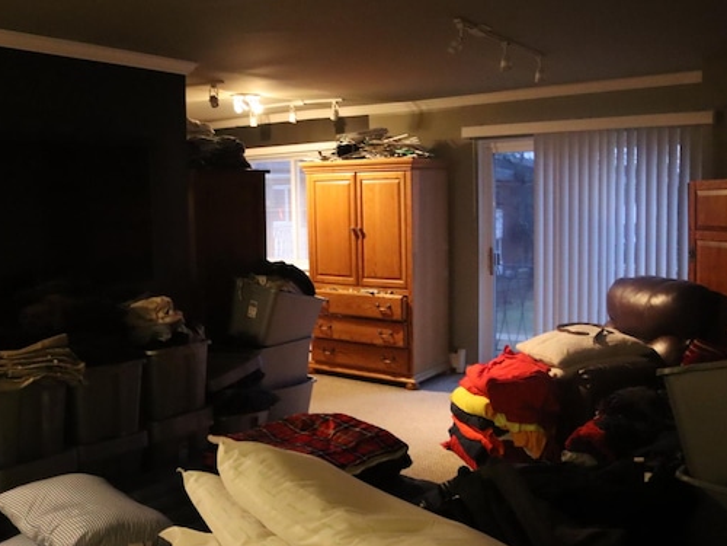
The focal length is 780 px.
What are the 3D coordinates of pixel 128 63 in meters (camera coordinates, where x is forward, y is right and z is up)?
(4.11, -1.25, 1.12)

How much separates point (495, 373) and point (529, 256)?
247cm

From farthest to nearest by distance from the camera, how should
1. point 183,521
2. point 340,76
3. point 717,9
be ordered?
point 340,76 > point 717,9 > point 183,521

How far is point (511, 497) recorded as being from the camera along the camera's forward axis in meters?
1.69

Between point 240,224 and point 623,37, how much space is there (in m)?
2.39

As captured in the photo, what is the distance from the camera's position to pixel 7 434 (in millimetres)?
2911

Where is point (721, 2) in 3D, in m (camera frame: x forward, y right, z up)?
(3.48, 1.56, 1.18)

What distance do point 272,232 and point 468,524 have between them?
6.22m

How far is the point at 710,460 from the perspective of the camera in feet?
5.57

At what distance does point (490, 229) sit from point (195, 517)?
4.49 m

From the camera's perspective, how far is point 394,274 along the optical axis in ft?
20.3

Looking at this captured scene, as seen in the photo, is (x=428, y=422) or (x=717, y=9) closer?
(x=717, y=9)

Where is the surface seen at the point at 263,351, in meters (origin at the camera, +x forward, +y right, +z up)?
(4.42, -0.57, -0.45)

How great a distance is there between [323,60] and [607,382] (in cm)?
234

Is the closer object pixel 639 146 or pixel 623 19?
pixel 623 19

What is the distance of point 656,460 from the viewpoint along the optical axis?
236cm

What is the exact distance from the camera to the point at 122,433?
3.34 meters

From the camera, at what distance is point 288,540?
1.58 metres

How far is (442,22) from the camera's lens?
361cm

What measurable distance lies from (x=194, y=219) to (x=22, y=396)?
1.78m

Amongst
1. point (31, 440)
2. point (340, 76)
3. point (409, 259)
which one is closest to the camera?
point (31, 440)

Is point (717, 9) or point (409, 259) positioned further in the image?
point (409, 259)

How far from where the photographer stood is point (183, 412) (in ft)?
12.0
